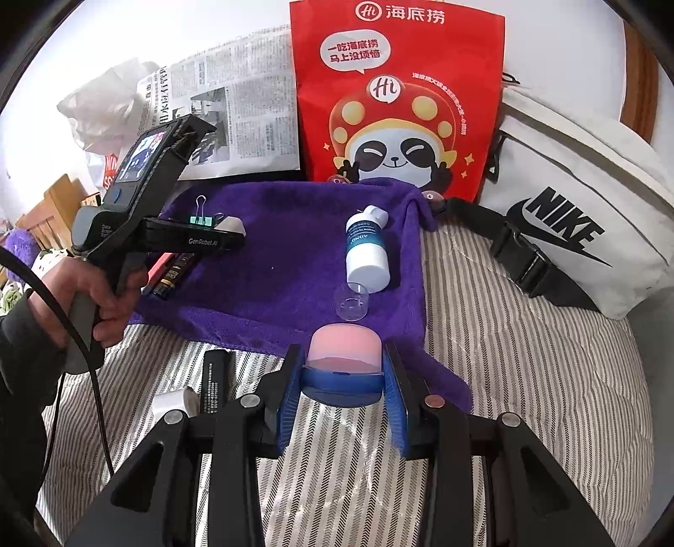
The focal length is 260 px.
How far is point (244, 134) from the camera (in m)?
0.268
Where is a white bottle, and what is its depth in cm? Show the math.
Pixel: (366, 253)
Opposite edges: (346, 250), (384, 249)
Size in the image = √((384 − 346)² + (250 − 249)²) = 38 px
Physical size ≈ 3.3 cm
Depth = focal length × physical size ÷ size in the image = 260 × 3.3 ÷ 38 = 22.6 cm
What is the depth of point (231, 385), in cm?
17.8
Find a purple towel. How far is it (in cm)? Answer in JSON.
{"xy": [263, 297], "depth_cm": 23.0}
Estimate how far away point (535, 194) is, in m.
0.215
